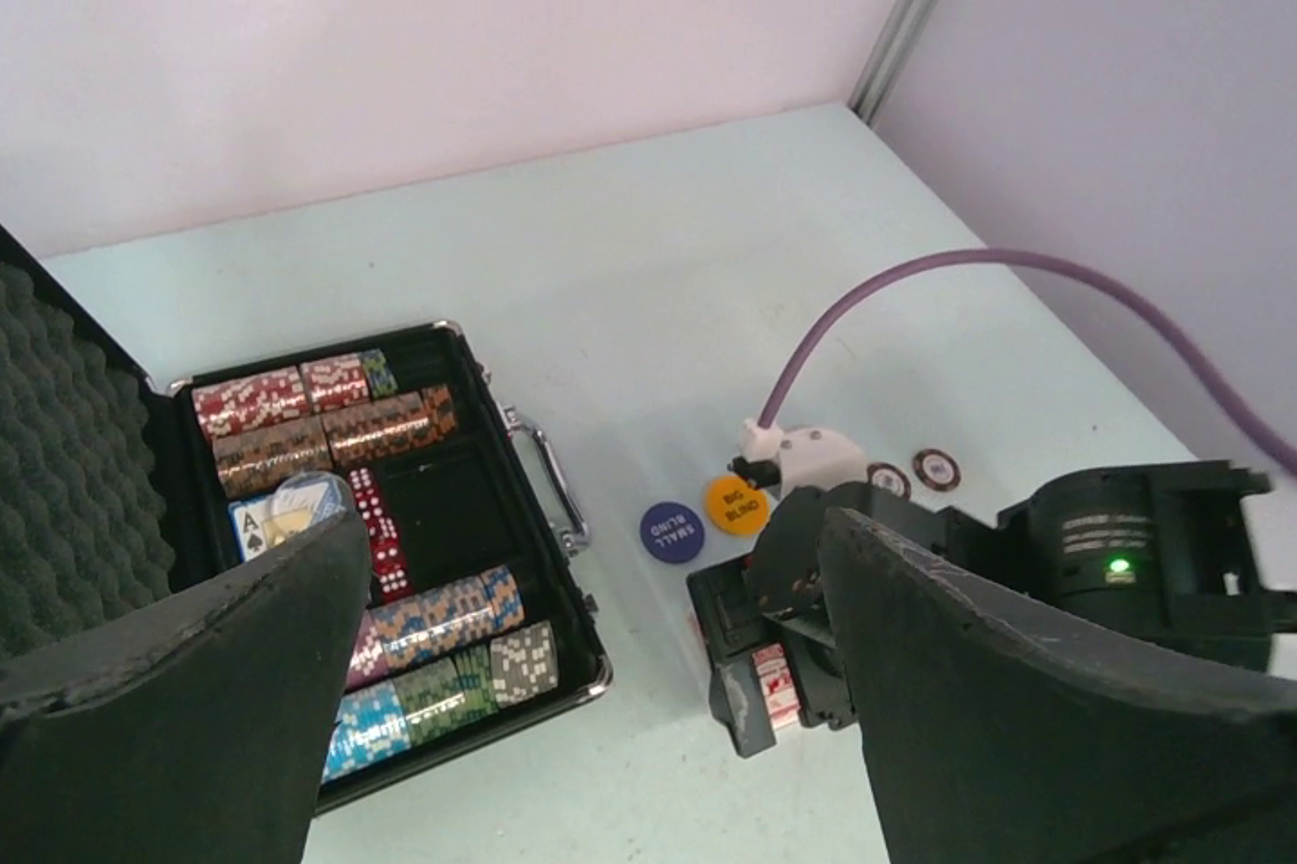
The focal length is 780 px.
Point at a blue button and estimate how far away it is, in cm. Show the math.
Position in the image: (668, 523)
Opposite edges: (642, 517), (702, 547)
Apparent size = √((702 − 642)² + (547 − 517)²) = 67 px
Actual size ≈ 4.8 cm
Depth = focal length × actual size / apparent size = 780 × 4.8 / 67 = 55.9 cm
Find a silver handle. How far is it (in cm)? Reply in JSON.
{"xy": [572, 533], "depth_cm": 53.2}
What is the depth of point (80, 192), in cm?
58.2
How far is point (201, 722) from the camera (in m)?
0.087
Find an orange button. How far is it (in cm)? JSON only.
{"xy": [738, 509], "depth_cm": 58.1}
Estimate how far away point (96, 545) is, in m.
0.375
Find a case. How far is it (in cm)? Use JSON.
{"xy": [31, 500], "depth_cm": 33.5}
